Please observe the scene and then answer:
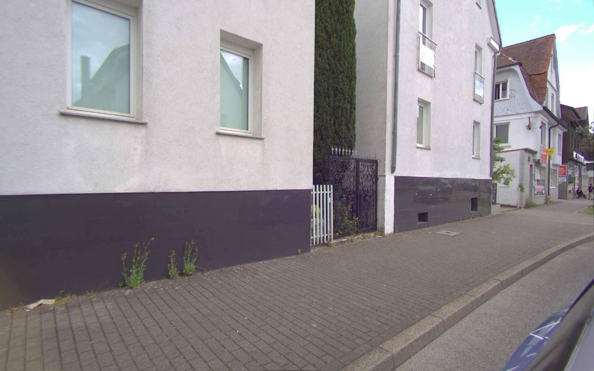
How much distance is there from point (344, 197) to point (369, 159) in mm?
1145

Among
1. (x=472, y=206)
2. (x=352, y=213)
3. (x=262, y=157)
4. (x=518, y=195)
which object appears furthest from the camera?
(x=518, y=195)

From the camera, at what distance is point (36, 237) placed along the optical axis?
314 centimetres

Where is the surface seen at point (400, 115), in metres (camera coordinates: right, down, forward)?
(2.85, -1.71, 8.17)

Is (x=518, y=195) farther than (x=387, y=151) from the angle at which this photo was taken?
Yes

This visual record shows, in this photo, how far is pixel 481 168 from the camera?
12.6 meters

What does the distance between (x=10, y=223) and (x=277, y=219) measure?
11.1ft

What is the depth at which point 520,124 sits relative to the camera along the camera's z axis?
20406 millimetres

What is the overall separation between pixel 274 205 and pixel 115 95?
2767 mm

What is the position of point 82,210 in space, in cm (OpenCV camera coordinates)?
(-235, 30, 343)

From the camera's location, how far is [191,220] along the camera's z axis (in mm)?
4264

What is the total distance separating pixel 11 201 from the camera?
302cm

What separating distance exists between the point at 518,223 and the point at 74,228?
41.8 feet

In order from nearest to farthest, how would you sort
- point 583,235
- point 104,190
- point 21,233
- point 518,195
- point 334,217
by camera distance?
point 21,233 < point 104,190 < point 334,217 < point 583,235 < point 518,195

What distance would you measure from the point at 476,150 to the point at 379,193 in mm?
7236

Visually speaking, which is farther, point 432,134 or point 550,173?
point 550,173

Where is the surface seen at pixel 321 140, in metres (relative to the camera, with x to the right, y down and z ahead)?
(0.67, -0.93, 7.18)

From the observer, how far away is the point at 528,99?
65.7 feet

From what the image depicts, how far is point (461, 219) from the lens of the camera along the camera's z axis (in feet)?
36.4

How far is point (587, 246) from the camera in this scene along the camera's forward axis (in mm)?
7611

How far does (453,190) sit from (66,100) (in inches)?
426

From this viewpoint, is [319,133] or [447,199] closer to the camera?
[319,133]

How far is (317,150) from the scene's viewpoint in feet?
23.7
